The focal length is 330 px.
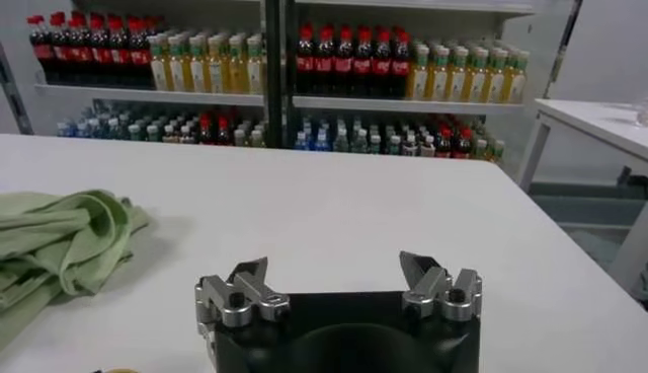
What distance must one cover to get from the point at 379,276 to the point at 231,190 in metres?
0.25

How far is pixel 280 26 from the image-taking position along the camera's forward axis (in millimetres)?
1098

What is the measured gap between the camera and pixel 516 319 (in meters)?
0.30

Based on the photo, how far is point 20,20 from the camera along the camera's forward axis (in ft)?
3.97

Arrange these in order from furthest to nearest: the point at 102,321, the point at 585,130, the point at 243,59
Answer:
the point at 243,59 > the point at 585,130 > the point at 102,321

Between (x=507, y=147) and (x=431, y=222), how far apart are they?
1203 millimetres

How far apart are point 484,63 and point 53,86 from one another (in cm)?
162.5

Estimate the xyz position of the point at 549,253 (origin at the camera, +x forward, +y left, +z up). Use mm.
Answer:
(385, -259, -71)

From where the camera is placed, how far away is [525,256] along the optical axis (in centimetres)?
37.8

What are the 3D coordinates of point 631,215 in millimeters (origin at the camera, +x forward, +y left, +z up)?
(2001, -1845, -139)

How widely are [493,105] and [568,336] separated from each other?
3.802ft

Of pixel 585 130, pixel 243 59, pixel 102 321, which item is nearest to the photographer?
pixel 102 321

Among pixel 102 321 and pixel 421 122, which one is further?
pixel 421 122

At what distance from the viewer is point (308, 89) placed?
1.28m

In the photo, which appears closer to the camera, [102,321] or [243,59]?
[102,321]

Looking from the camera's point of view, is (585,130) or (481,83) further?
(481,83)

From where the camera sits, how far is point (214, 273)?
337 millimetres

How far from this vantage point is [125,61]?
1237mm

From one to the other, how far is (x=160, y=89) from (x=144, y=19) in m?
0.28

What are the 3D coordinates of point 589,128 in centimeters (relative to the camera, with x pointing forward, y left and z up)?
(89.4, -71.3, 17.3)

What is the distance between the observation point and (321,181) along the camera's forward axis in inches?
20.30

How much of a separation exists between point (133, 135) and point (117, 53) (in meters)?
0.31

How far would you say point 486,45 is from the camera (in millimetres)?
1325
